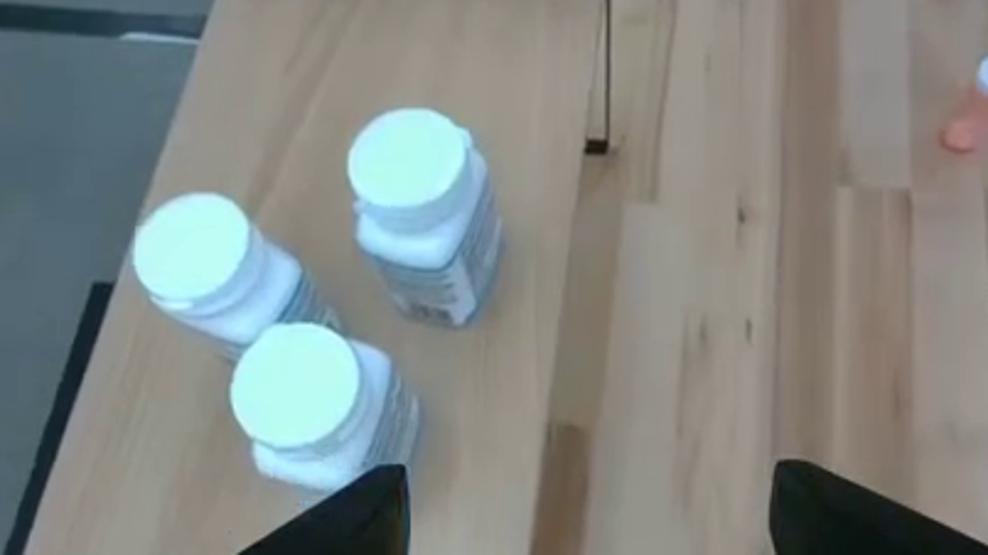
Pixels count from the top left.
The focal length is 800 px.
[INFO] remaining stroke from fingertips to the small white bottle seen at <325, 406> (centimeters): 11.6
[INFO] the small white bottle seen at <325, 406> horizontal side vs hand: left
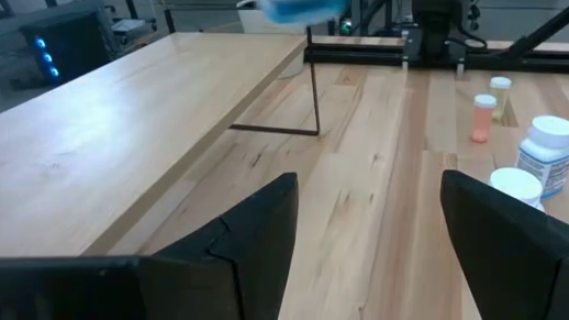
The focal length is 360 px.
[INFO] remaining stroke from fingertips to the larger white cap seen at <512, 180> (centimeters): 16.1
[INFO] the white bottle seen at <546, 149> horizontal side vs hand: right
